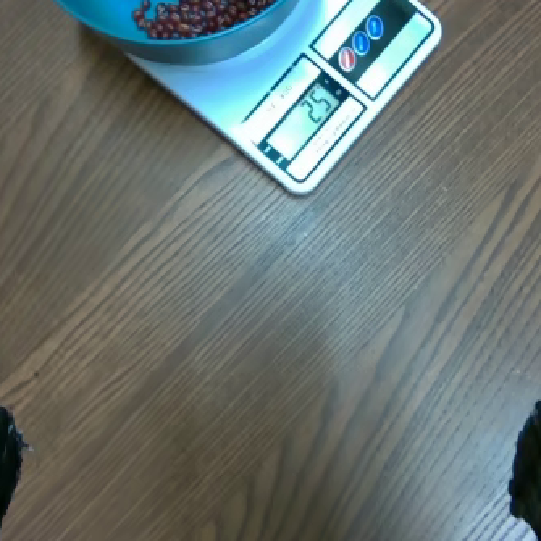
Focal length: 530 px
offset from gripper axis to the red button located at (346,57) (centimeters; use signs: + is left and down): [-4.6, -3.5]
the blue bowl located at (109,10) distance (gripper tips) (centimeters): 30.8
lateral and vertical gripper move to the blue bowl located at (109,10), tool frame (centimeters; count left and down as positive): [10.2, -6.4]
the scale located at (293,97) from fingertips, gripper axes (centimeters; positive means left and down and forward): [-1.2, -1.2, 27.9]
